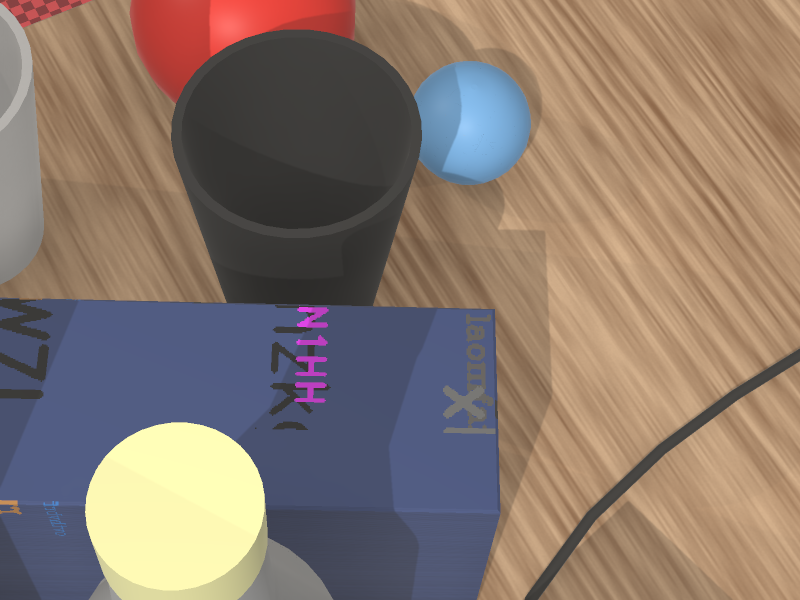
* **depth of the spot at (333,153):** 0.527 m
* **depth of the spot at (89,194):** 0.569 m
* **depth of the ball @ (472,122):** 0.543 m
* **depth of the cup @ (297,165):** 0.535 m
